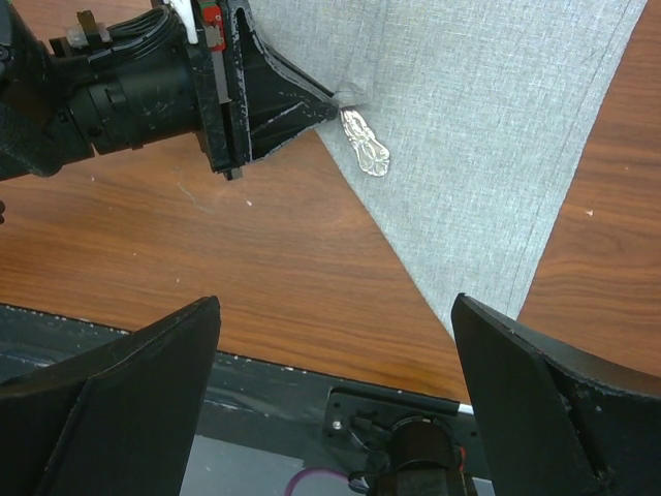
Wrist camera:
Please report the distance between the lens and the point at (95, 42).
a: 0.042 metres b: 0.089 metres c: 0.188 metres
c: 0.188 metres
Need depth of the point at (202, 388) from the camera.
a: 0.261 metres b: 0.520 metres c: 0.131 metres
c: 0.131 metres
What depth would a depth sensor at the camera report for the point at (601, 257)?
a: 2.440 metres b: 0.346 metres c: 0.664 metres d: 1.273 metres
b: 0.346 metres
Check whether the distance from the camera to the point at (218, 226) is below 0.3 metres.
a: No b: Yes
a: No
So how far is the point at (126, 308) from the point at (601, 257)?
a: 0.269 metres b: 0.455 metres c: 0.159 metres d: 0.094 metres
b: 0.455 metres
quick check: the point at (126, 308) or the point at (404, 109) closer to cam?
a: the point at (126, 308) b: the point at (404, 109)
b: the point at (404, 109)
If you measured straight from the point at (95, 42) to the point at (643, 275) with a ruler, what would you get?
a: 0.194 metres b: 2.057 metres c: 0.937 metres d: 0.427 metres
d: 0.427 metres
